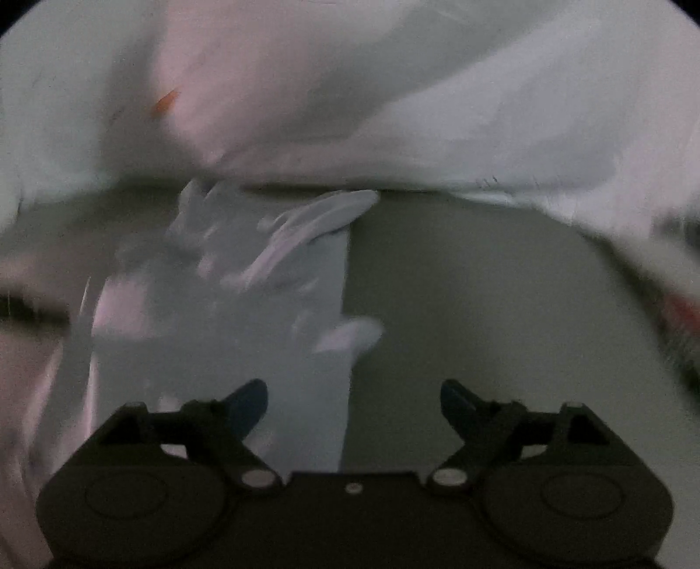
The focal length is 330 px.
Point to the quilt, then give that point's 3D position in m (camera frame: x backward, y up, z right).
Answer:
(394,88), at (-0.303, 0.239, 0.044)

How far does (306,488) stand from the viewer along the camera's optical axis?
0.053 meters

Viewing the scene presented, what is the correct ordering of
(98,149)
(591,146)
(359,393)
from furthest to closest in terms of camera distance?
(98,149) > (591,146) > (359,393)

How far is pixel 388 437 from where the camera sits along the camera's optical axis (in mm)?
208

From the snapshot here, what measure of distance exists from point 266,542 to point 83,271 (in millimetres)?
458

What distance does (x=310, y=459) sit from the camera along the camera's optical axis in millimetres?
192

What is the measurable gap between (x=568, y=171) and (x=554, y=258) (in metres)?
0.123

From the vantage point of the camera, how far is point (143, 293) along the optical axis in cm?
26.4

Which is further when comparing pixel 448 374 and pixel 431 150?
pixel 431 150

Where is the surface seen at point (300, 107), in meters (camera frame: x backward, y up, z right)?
(-0.324, 0.227, -0.063)

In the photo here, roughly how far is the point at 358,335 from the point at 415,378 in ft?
0.191

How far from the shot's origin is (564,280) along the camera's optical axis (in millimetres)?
346

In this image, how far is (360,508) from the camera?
4.8cm

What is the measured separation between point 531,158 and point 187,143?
454mm

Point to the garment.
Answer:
[228, 298]

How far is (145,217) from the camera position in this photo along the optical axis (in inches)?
16.13

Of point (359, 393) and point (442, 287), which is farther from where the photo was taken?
point (442, 287)

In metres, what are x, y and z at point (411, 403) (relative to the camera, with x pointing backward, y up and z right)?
(-0.228, -0.073, 0.041)

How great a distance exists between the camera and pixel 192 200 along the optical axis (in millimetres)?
353
